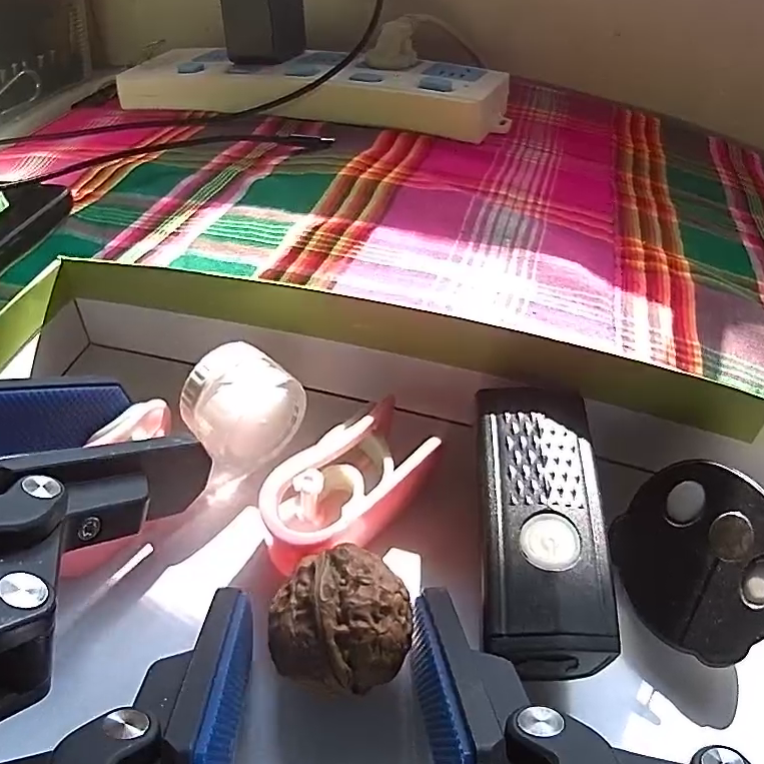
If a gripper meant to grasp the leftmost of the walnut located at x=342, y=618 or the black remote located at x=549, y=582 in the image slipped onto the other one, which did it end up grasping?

the black remote

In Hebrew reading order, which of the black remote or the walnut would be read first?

the black remote

